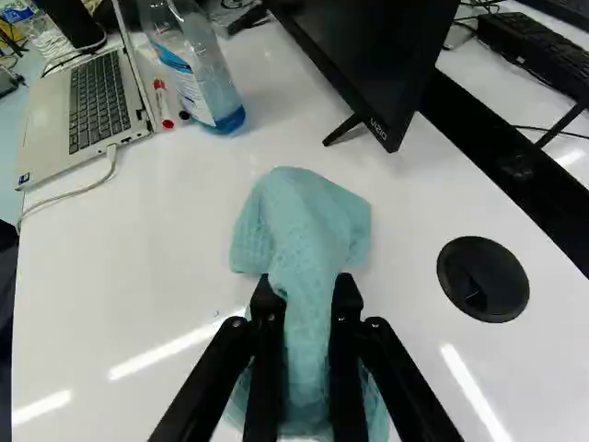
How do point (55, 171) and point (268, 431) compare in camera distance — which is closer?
point (268, 431)

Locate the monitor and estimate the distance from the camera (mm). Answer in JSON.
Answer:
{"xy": [368, 54], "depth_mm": 218}

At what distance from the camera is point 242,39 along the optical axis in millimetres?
452

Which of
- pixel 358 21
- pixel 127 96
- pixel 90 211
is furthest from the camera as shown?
pixel 127 96

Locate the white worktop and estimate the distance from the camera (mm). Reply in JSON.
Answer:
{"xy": [129, 275], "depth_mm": 256}

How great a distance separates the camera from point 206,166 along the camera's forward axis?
316 mm

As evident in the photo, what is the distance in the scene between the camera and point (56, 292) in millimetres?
253

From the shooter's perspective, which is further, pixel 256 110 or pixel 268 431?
pixel 256 110

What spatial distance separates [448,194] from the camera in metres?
0.269

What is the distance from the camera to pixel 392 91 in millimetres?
208

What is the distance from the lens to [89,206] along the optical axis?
0.301 meters

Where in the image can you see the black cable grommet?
[482,279]

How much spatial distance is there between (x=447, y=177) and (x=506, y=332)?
18.2cm

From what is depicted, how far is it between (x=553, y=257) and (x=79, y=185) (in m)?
0.615

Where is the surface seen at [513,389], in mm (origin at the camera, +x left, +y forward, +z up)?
(-183, 185, -140)

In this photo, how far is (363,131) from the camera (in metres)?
0.322

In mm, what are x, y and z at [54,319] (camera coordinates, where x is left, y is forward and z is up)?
(282, 239, -102)

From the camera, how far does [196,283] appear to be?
24.7 cm

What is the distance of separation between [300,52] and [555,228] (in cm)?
48.8

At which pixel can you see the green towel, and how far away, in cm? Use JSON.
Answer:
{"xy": [298, 225], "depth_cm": 12.8}

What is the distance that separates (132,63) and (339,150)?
282 millimetres
